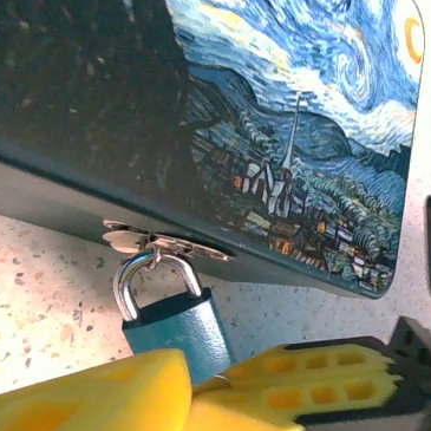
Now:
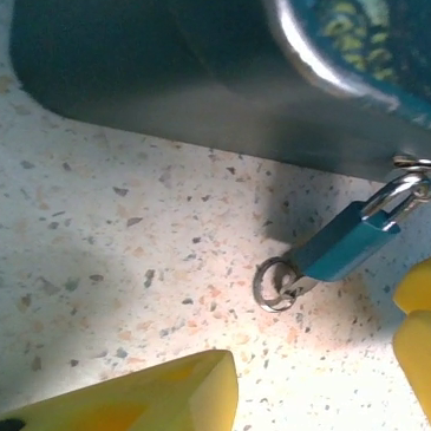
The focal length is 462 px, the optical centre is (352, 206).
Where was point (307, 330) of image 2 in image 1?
[94, 331]
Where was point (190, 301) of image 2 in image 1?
out of view
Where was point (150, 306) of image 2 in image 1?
out of view
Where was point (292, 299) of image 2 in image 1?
hidden
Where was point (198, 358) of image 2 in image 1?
on the gripper
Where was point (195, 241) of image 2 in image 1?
out of view
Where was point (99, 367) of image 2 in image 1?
out of view
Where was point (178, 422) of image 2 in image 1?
on the gripper
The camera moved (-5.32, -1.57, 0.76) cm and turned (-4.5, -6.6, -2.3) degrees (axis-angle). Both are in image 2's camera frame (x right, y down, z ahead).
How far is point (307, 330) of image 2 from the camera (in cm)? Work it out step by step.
Match in image 1: (94, 331)
Lens distortion: small
With the camera's turn undone = (94, 331) rotated by (4.5, 6.6, 2.3) degrees = (160, 278)
Disparity in x = 160 - 307 = -147 px
Pixels from centre = 160 - 352 = -192 px
Depth = (focal length * move right - pixels from centre * move ahead) / disparity = (462 * (-5.32) - (-192) * 0.76) / (-147) = (-2457.84 - (-145.92)) / (-147) = -2311.92 / (-147) = 15.7 cm
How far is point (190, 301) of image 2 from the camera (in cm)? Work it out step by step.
Match in image 1: out of view, so can't triangulate
Estimated depth ~ 11.9 cm
